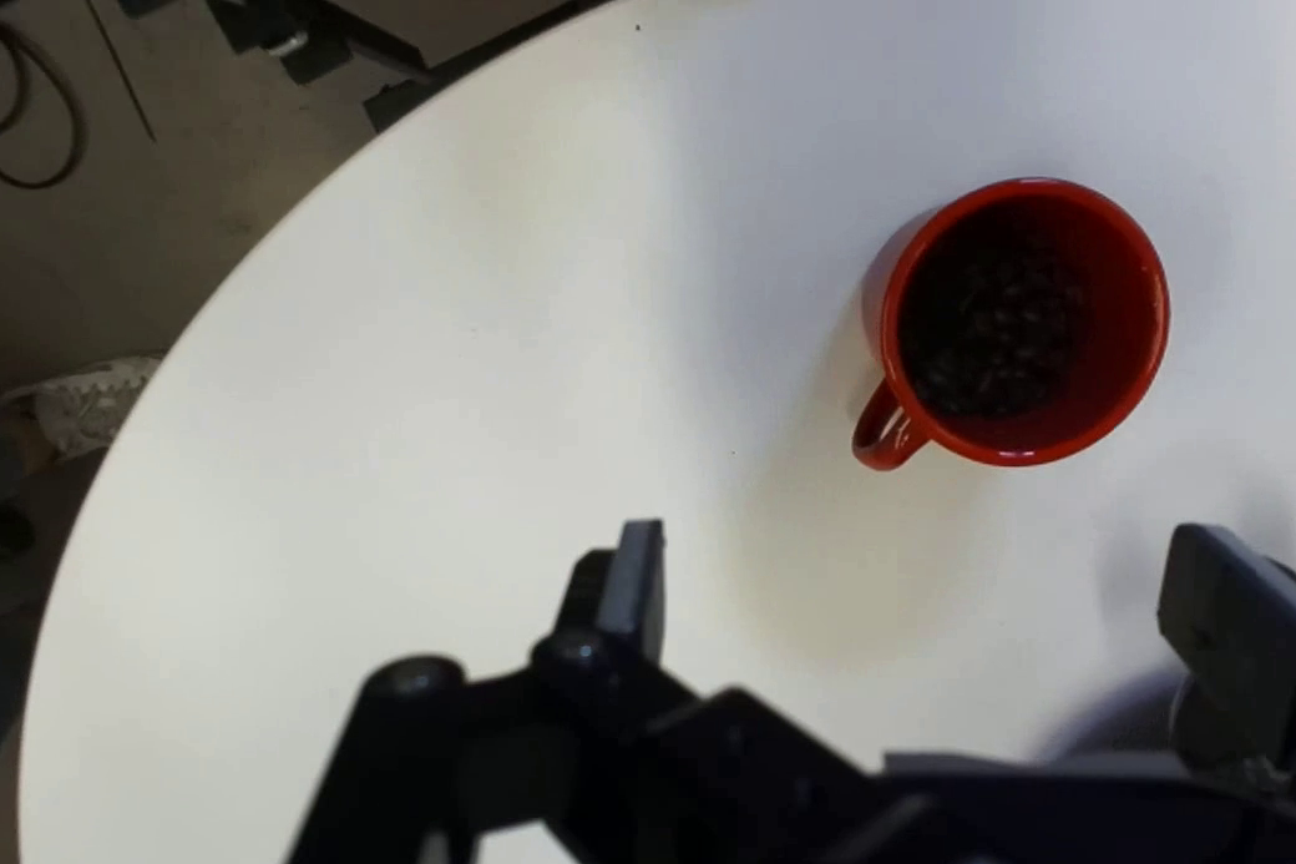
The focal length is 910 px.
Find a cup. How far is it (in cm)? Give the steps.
Position in the image: (1123, 317)
Edge pixels: (1007, 181), (1013, 465)
Apparent span = sqrt((1013 - 1007)^2 + (465 - 181)^2) = 284 px
Real span: about 9.1 cm
Distance = focal length * real span / apparent span = 910 * 9.1 / 284 = 29.2 cm
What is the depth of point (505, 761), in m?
0.109
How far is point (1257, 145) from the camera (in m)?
0.355
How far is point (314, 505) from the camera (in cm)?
39.6
